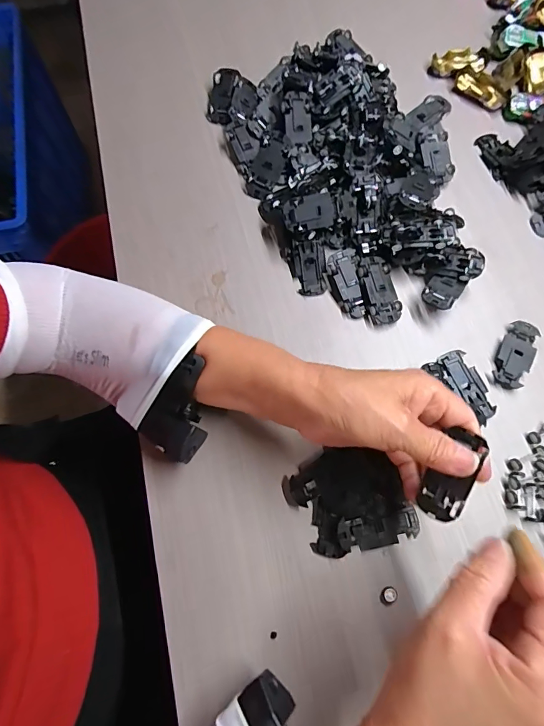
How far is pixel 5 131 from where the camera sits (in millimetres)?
1263

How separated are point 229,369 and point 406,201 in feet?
0.818

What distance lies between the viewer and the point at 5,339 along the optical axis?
0.913 ft

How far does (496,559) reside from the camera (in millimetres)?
229

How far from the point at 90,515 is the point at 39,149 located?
3.545 ft

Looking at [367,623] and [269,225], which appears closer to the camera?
[367,623]

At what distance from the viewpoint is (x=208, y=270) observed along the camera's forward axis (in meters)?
0.408

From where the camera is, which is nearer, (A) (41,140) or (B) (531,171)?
(B) (531,171)

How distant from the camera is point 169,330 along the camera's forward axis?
29.7cm

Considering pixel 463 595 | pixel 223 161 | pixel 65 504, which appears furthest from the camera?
pixel 223 161

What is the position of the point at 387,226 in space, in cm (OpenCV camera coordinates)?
(11.2, -13.2, 39.3)

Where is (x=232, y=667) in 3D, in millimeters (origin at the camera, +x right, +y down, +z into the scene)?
(-28, 218, 291)

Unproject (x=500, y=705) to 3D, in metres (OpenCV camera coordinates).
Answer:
(0.104, 0.156, 0.186)

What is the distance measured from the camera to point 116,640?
423 mm

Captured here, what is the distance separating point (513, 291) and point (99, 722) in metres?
0.574

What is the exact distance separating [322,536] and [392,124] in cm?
41.8

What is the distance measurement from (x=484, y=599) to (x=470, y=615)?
0.039ft

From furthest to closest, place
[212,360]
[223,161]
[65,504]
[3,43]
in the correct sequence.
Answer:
[3,43]
[223,161]
[65,504]
[212,360]

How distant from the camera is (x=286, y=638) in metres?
0.300

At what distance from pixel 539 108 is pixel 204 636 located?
61.9 cm

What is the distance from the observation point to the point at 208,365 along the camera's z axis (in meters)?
0.291

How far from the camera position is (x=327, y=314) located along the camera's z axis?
388mm

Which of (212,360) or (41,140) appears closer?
(212,360)
